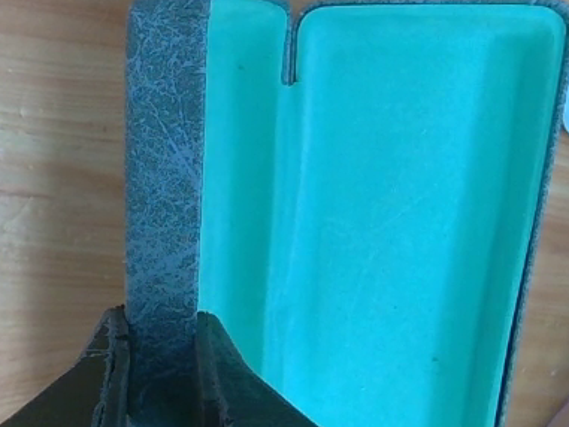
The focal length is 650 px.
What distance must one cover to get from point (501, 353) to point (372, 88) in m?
0.078

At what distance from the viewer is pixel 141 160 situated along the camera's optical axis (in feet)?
0.382

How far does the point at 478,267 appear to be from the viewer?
18.1 centimetres

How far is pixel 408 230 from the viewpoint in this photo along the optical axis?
0.595 feet

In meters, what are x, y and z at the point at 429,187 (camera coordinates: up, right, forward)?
(0.007, 0.037, 0.179)

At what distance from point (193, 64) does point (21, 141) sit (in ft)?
0.347

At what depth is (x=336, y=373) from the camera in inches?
7.62

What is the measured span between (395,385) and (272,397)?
105 millimetres

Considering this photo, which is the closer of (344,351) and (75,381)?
(75,381)

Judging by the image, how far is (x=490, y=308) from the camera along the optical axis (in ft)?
0.598

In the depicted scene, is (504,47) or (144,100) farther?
(504,47)

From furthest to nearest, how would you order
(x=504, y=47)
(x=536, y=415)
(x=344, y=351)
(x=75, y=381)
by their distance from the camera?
(x=536, y=415) > (x=344, y=351) > (x=504, y=47) > (x=75, y=381)

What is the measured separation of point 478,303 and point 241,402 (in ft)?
0.353

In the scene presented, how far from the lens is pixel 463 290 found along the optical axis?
18.3cm

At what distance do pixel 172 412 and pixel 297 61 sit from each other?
0.098 metres

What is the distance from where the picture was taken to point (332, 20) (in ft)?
0.564

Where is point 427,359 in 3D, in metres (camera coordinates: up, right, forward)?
(-0.041, 0.039, 0.188)

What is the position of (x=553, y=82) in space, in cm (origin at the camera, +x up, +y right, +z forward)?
(3.1, 6.3, 16.9)

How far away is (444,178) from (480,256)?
0.023m

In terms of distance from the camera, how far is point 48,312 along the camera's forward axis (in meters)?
0.205

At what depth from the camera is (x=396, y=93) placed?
17.4 centimetres

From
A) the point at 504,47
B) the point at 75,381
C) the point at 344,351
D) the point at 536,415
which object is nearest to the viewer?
the point at 75,381

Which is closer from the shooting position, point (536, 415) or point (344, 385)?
point (344, 385)
